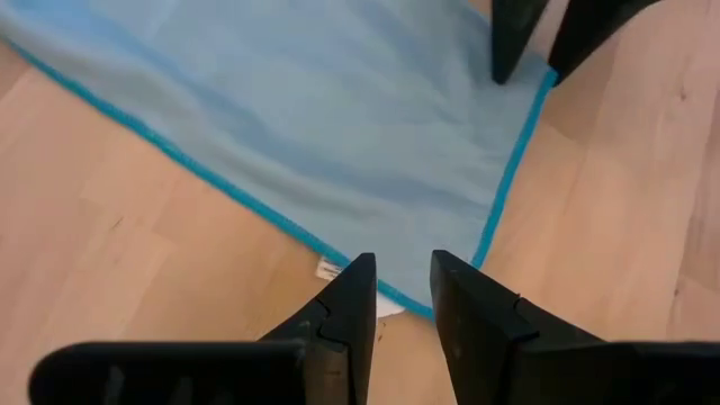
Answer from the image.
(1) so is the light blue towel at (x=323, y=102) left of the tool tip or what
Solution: yes
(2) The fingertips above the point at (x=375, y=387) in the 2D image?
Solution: Yes.
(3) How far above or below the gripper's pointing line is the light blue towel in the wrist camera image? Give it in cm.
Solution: Offset is 4 centimetres up.
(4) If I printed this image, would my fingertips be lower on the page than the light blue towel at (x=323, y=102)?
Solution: Yes.
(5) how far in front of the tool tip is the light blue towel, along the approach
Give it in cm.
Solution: Looks like 10 centimetres.
